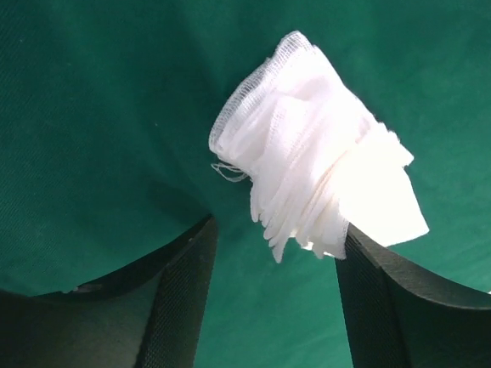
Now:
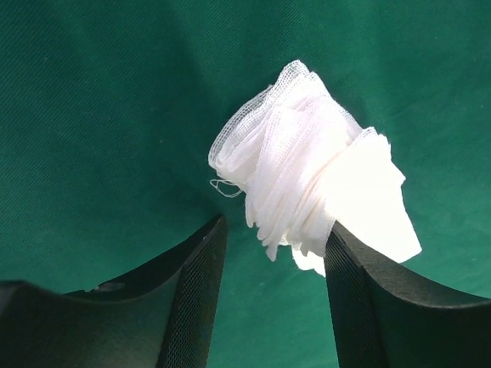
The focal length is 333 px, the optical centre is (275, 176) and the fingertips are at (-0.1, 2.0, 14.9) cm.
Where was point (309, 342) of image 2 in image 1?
[318, 318]
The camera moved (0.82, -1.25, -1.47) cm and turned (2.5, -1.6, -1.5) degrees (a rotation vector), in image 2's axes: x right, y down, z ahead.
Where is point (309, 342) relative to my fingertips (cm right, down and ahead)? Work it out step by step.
In image 1: (318, 318)
Lens distortion: small
Corrected for the turn = (318, 318) rotated by (-2.5, 1.6, 1.5) degrees = (324, 337)
Disparity in x = 324 - 309 = 15 px
Pixels from centre = 324 - 275 = 49 px
Depth = (focal length * move right - pixels from centre * move ahead) / disparity = (333 * 0.82 - 49 * (-1.47)) / 15 = (273.06 - (-72.03)) / 15 = 345.09 / 15 = 23.0 cm
Right of the camera = (x - centre x) * depth / focal length = (309 - 275) * 23.0 / 333 = 2.3 cm
Down from the camera = (y - centre y) * depth / focal length = (342 - 176) * 23.0 / 333 = 11.5 cm
Offset = (right, down, depth) - fingertips = (2.3, 11.5, 23.0) - (-0.1, 2.0, 14.9) = (2.4, 9.5, 8.1) cm
Would closing now pinch that exact spot? no
